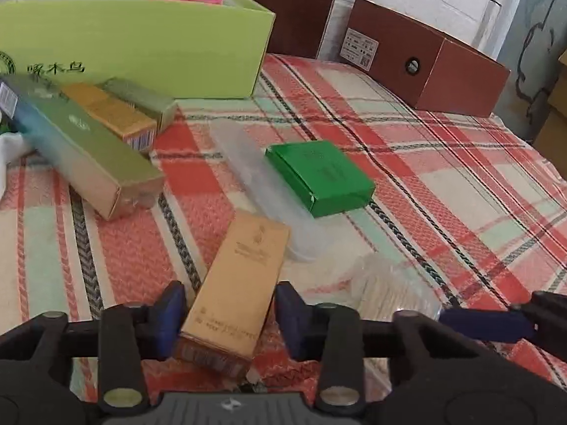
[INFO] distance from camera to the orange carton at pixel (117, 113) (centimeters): 23.2
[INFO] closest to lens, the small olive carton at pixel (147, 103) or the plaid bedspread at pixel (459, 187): small olive carton
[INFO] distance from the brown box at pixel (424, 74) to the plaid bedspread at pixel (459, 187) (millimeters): 180
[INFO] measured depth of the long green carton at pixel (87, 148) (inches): 7.4
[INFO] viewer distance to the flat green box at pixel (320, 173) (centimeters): 24.3
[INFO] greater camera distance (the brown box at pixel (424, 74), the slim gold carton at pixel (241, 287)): brown box
